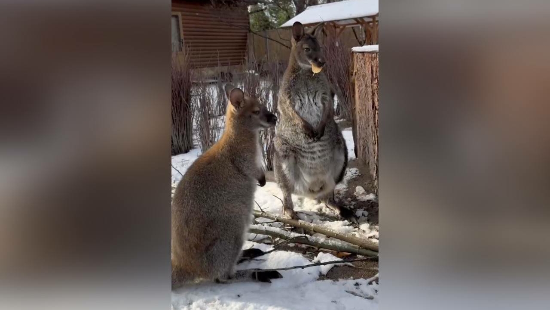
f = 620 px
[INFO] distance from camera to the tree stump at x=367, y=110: 2.83 meters
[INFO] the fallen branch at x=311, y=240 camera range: 2.15 meters
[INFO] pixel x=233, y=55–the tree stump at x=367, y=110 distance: 0.71 meters
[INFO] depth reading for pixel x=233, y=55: 2.50 meters
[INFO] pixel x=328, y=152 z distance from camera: 2.81 meters
